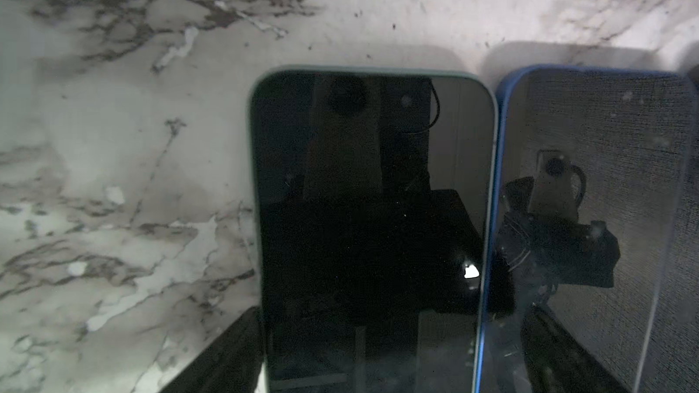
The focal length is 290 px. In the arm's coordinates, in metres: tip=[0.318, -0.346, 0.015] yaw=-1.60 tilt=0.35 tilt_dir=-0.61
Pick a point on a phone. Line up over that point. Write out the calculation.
Phone: at (373, 149)
Where the gripper would land: (389, 323)
Offset right in the picture ≈ -0.005 m
Offset up in the picture ≈ 0.054 m
Picture right, in the arm's axes = (cos(yaw), sin(yaw)) = (cos(-1.60), sin(-1.60)) = (-0.029, -1.000)
Picture up, in the arm's axes = (-sin(yaw), cos(yaw)) = (1.000, -0.029)
Move = offset right × picture right + offset up × picture up = -0.005 × (-0.029, -1.000) + 0.054 × (1.000, -0.029) = (0.054, 0.003) m
Target = tip + move = (0.318, -0.346) + (0.054, 0.003) = (0.372, -0.343) m
Distance to move = √(0.054² + 0.003²) = 0.054 m
Lined up to begin with (within 0.02 m)? 0.054 ≥ 0.02, so no
